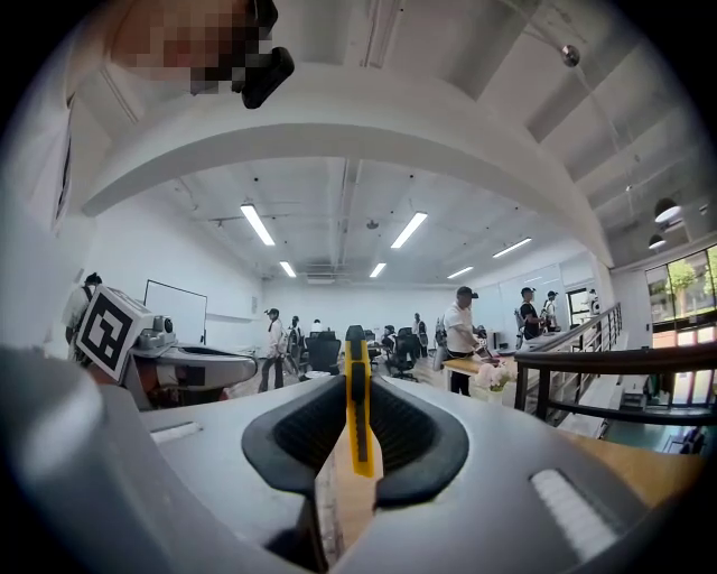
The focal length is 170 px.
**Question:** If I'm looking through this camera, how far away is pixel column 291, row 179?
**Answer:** Around 2.385 m.

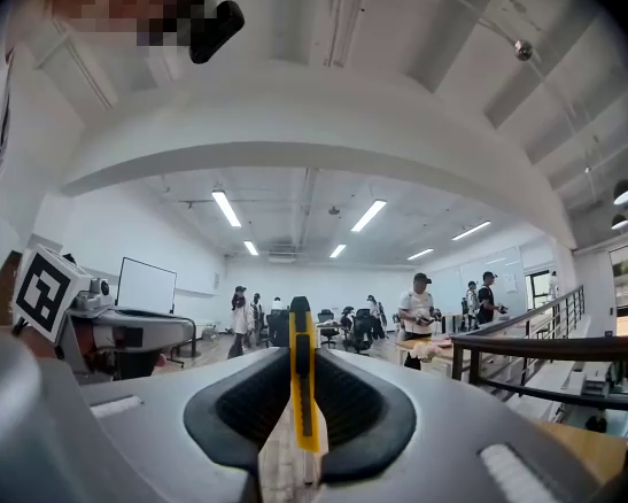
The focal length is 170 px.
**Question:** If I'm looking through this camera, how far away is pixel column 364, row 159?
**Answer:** Around 1.095 m.

